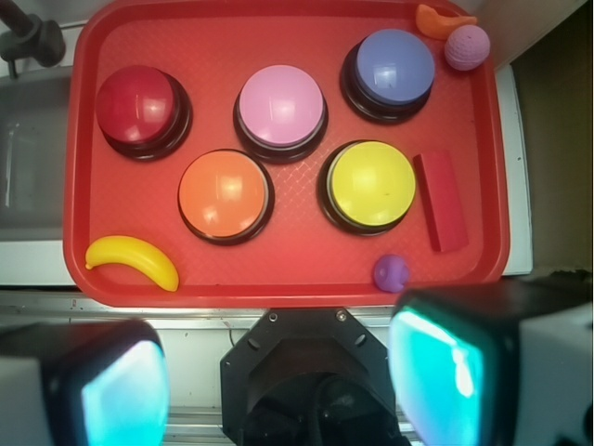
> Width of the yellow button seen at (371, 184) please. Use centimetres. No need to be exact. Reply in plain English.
To fit around the yellow button seen at (371, 184), the fingers should spread 7 centimetres.
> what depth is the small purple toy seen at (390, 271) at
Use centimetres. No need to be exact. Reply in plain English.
The small purple toy seen at (390, 271) has a depth from the camera of 26 centimetres.
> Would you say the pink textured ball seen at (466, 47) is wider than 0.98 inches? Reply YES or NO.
YES
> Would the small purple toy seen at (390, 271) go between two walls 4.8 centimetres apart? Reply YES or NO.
YES
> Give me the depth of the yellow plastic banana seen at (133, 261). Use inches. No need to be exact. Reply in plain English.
The yellow plastic banana seen at (133, 261) is at a depth of 10 inches.
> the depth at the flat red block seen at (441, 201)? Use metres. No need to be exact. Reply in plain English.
In camera coordinates, the flat red block seen at (441, 201) has a depth of 0.27 metres.
